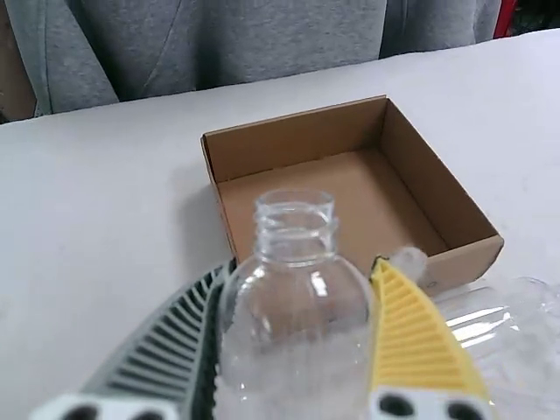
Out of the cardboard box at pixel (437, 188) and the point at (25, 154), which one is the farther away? The point at (25, 154)
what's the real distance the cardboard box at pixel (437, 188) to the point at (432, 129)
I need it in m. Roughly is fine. Approximately 0.10 meters
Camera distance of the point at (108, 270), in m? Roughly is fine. Approximately 0.31 meters
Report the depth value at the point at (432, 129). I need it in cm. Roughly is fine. Approximately 40 centimeters
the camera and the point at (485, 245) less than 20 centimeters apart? No
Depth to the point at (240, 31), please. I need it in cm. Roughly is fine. Approximately 43 centimeters
